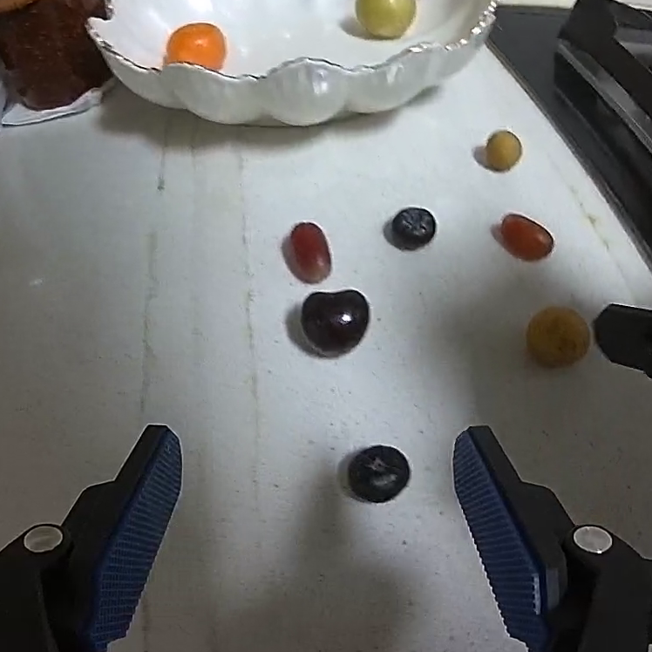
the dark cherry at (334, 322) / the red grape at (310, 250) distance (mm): 45
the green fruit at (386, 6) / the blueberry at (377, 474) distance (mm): 329
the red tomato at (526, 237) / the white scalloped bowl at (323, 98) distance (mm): 126
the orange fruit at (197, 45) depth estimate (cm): 34
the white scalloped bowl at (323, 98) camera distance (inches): 11
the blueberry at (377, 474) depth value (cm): 18
